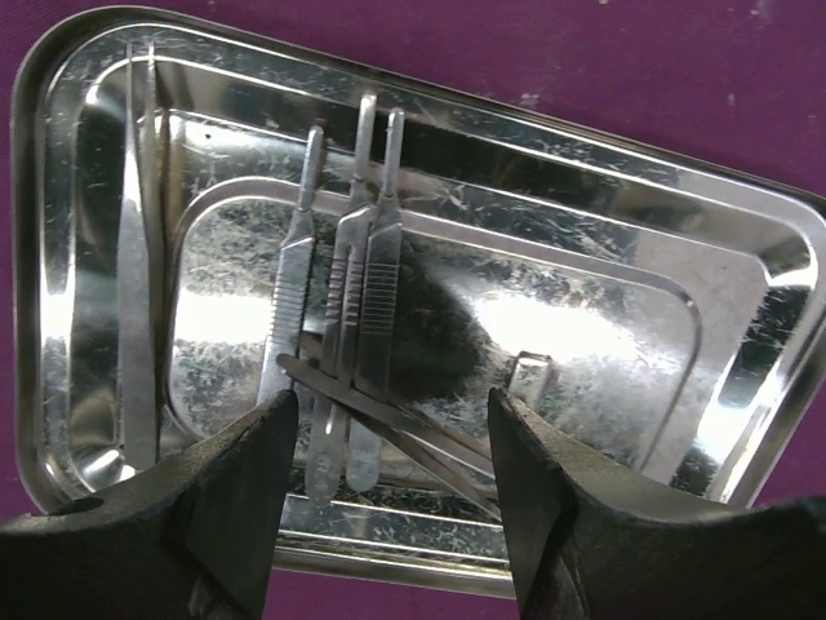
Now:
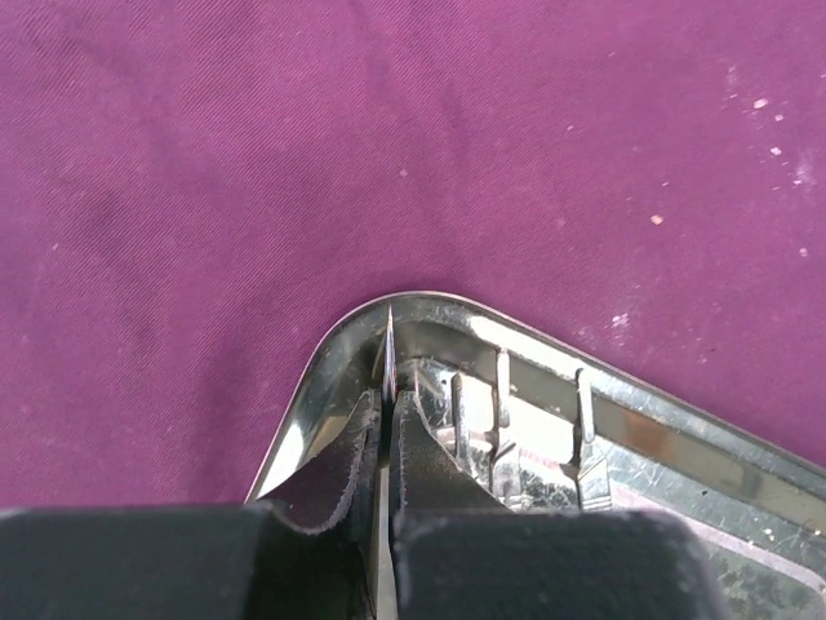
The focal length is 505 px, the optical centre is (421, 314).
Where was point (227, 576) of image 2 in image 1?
on the gripper
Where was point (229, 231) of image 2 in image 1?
out of view
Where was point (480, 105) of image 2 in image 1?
out of view
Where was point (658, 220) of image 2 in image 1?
[604, 0]
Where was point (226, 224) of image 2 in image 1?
out of view
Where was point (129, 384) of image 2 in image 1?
out of view
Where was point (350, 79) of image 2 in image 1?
out of view
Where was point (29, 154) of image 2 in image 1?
out of view
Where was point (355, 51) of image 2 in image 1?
out of view
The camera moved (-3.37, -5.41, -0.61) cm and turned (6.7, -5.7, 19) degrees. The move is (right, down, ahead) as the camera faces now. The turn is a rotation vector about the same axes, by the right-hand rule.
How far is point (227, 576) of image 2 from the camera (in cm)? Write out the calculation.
Match in image 1: it moves with the camera, so can't triangulate
Depth ≈ 3.0 cm
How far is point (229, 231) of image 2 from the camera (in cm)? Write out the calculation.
Match in image 1: out of view, so can't triangulate
Depth ≈ 13.6 cm
